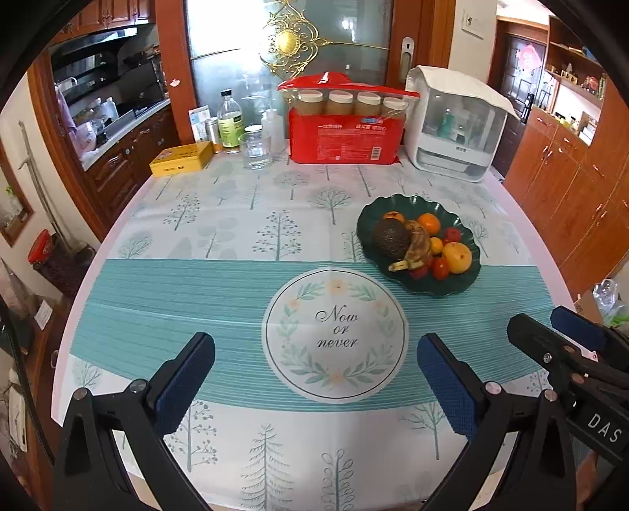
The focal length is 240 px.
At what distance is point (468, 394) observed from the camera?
0.204ft

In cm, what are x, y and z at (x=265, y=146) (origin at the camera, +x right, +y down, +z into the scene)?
(-12.4, -30.8, 55.8)

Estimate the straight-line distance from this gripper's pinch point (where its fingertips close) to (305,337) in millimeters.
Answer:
194

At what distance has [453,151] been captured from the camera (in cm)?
50.1

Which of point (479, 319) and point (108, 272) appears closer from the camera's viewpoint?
point (479, 319)

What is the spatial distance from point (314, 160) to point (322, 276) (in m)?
0.347

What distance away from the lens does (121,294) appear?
342mm

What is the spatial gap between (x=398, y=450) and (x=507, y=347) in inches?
9.70

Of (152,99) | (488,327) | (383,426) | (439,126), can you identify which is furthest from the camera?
(152,99)

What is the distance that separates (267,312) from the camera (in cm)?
33.6

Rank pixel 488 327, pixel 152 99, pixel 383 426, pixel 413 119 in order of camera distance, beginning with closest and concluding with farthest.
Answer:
pixel 383 426 → pixel 488 327 → pixel 413 119 → pixel 152 99

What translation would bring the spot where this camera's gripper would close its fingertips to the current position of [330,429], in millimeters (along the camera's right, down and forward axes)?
(20, 158, 109)

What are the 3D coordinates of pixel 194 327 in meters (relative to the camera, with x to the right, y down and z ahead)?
(-0.173, 0.089, 0.316)

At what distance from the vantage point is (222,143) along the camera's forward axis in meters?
0.619

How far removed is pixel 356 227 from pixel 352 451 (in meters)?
0.365

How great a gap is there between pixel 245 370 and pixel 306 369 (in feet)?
0.257

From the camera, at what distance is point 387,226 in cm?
36.4

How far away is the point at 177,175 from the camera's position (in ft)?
1.895

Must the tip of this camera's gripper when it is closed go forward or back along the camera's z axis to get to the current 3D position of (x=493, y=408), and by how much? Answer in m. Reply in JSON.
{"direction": "back", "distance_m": 0.079}

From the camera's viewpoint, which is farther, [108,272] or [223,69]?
[223,69]

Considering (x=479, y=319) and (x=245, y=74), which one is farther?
(x=245, y=74)

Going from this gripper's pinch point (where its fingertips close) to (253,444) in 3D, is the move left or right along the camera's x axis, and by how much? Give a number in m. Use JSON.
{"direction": "left", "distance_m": 0.071}

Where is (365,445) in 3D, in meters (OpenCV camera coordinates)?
(0.061, 0.213, 0.226)

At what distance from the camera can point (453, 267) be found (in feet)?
1.149

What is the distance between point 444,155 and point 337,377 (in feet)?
1.903

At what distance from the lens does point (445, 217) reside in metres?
0.439

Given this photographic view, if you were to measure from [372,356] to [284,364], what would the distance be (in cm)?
11.5
